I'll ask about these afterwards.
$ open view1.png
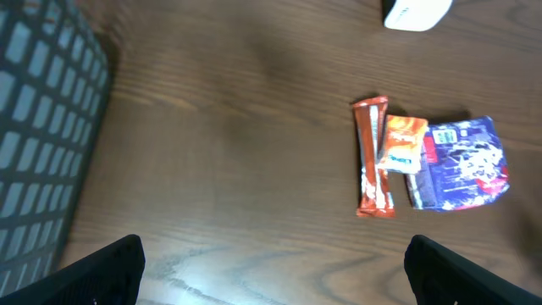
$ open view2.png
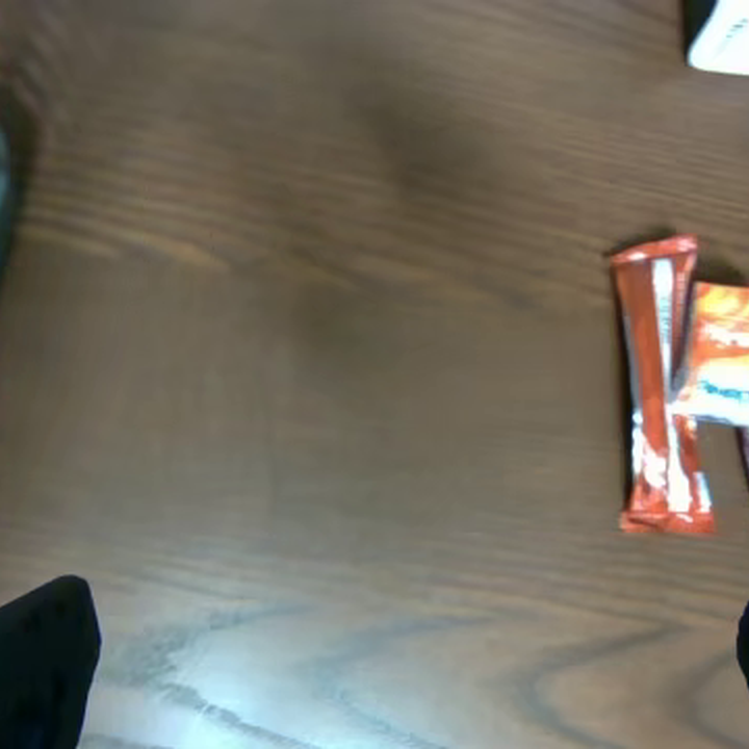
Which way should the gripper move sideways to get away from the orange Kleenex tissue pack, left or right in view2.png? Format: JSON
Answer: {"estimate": "left"}
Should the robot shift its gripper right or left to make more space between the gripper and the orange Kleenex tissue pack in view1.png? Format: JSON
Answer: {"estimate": "left"}
